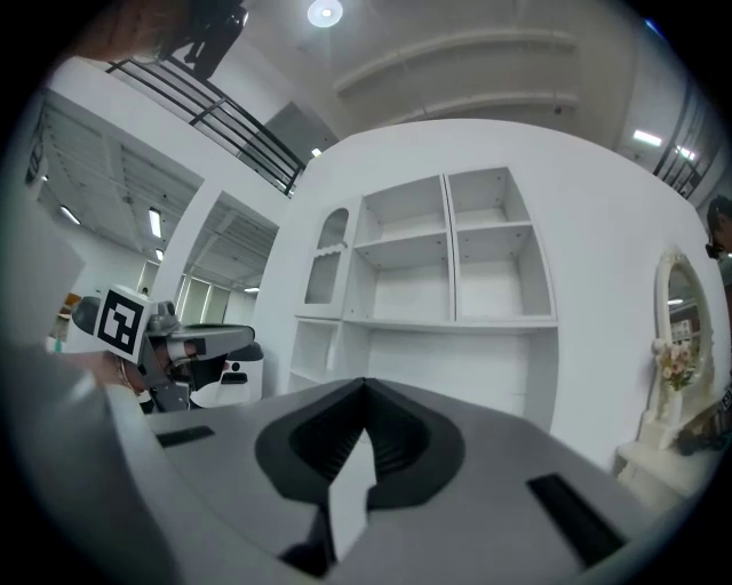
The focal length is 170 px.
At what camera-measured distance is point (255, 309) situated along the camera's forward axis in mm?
1579

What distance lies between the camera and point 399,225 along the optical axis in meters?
0.947

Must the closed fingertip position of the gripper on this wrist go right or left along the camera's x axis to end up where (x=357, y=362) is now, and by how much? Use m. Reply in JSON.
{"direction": "left", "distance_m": 0.040}

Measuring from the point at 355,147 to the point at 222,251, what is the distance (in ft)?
10.377

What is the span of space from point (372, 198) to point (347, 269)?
1.389 ft

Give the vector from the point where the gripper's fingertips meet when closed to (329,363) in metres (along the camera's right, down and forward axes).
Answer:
(-0.207, 0.345, 0.808)

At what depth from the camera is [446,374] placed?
61.8 centimetres

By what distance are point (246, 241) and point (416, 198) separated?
112.28 inches

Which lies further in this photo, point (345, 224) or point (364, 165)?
point (364, 165)

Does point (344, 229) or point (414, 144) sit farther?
point (414, 144)

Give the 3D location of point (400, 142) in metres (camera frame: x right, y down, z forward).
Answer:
(0.290, -1.338, 1.222)

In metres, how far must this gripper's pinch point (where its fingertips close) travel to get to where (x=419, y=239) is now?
0.594

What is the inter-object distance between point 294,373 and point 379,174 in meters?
1.436

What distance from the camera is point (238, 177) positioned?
1.406 m

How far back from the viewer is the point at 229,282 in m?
4.836

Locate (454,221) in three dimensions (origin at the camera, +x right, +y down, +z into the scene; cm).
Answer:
(30.1, -25.2, 53.7)

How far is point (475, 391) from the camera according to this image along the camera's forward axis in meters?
0.543

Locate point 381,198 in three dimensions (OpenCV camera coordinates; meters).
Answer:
(0.068, -0.485, 0.811)

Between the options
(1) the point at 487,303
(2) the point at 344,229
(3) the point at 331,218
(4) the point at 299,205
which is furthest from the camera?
(4) the point at 299,205

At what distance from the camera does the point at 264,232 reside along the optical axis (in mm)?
2226

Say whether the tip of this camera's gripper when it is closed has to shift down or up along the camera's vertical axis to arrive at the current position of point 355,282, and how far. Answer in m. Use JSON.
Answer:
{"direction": "up", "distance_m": 0.097}

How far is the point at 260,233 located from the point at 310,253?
2.025 m

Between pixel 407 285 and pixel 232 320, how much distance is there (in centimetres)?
682.7

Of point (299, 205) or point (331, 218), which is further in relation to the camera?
point (299, 205)

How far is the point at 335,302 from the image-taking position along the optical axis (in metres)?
0.669

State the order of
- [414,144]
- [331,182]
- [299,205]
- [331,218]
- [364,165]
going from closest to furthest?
[331,218] < [414,144] < [364,165] < [331,182] < [299,205]

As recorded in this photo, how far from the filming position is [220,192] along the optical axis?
4.125 feet
